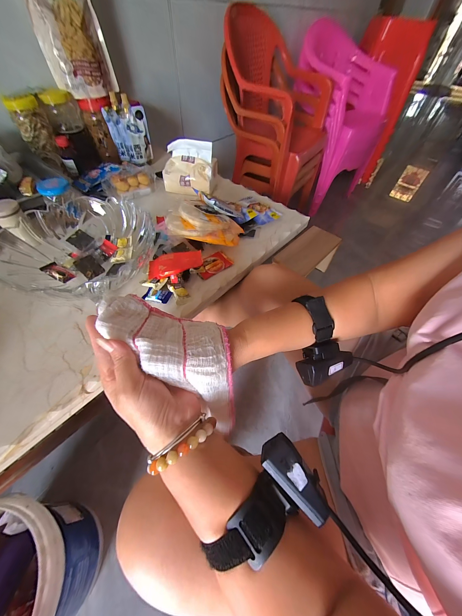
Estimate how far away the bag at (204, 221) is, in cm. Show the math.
Endpoints: (167, 214), (242, 233)
Real size ≈ 16.0 cm
Size in pixels = sqrt((242 - 167)^2 + (233 - 214)^2) = 77 px
Focal length ≈ 220 px
Depth = focal length * real size / size in pixels = 220 * 16.0 / 77 = 45.7 cm
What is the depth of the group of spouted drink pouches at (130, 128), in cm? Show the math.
Endpoints: (114, 92), (144, 165)
Real size ≈ 23.7 cm
Size in pixels = sqrt((144 - 114)^2 + (165 - 92)^2) = 79 px
Depth = focal length * real size / size in pixels = 220 * 23.7 / 79 = 66.0 cm
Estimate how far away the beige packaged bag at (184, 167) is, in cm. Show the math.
Endpoints: (188, 138), (188, 195)
Real size ≈ 15.3 cm
Size in pixels = 195 - 138 = 57 px
Depth = focal length * real size / size in pixels = 220 * 15.3 / 57 = 59.1 cm
